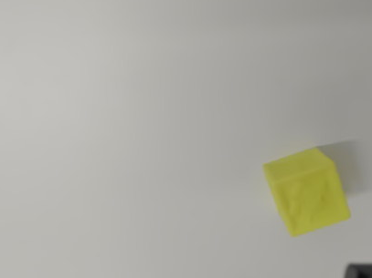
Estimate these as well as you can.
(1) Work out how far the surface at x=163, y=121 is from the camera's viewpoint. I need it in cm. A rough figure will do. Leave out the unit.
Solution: 44
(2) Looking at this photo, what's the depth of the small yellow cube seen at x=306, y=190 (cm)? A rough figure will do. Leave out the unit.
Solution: 41
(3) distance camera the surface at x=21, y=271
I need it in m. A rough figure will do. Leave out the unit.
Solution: 0.48
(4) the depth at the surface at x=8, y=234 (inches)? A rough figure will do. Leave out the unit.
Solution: 18
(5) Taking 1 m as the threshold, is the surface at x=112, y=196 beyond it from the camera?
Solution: Nope.
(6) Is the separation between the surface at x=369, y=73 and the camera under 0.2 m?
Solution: Nope.
